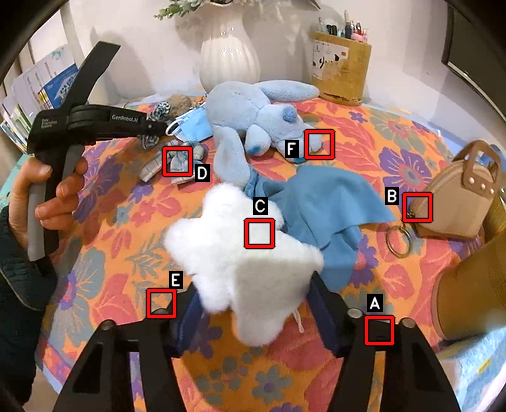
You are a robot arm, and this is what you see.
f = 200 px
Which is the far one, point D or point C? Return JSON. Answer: {"result": "point D"}
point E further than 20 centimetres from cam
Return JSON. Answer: {"result": false}
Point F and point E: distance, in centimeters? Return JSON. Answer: {"result_cm": 20.3}
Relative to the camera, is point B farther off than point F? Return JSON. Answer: {"result": false}
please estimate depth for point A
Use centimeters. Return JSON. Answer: {"result_cm": 6.4}
